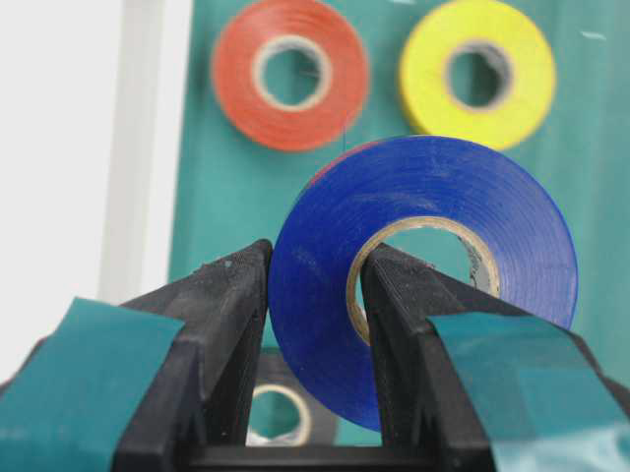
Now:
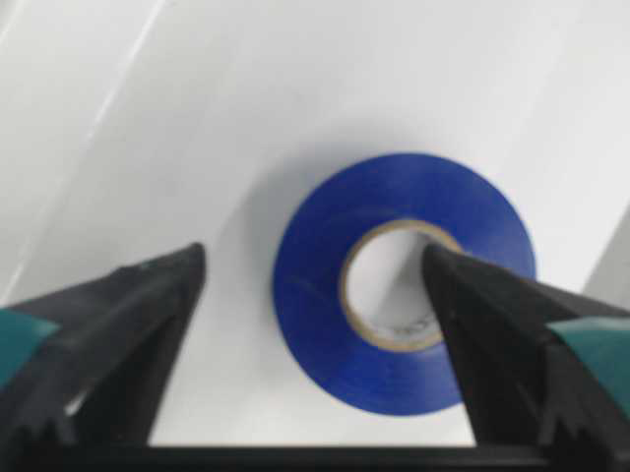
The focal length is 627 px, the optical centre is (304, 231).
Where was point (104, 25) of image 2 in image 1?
out of view
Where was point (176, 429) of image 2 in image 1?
out of view
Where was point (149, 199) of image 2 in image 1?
out of view
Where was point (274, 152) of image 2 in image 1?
out of view
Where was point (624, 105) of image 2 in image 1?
[80, 73]
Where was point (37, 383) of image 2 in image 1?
on the gripper
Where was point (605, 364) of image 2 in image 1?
on the gripper
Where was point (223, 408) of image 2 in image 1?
out of view
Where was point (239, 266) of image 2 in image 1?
out of view
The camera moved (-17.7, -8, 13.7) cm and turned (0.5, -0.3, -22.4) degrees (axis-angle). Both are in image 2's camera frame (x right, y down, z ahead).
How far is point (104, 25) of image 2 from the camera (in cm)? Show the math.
In image 1: out of view, so can't triangulate
Depth by eye ≈ 17.7 cm
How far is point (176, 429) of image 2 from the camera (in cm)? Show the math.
In image 1: out of view, so can't triangulate
Depth by eye ≈ 19.6 cm
